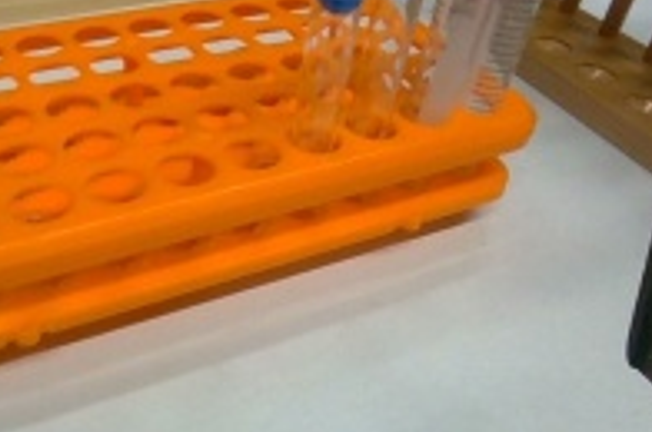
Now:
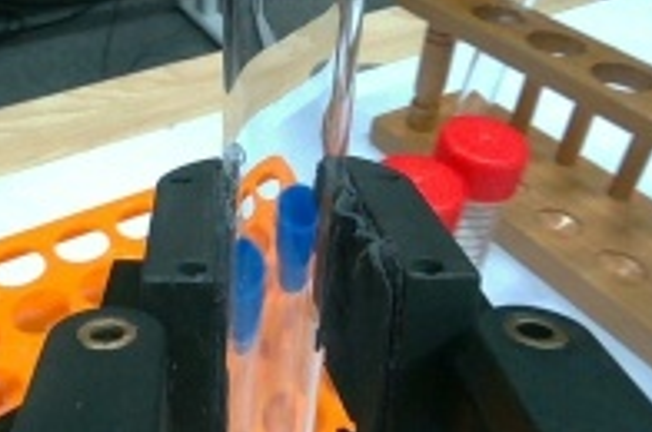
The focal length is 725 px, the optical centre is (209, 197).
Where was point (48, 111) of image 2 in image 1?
out of view
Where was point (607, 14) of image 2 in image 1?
out of view
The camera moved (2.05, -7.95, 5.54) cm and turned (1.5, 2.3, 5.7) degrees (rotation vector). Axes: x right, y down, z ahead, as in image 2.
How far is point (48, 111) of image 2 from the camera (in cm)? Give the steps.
In image 1: out of view, so can't triangulate
Depth by eye ≈ 43.9 cm
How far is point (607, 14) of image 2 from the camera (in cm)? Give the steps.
In image 1: out of view, so can't triangulate
Depth by eye ≈ 49.2 cm
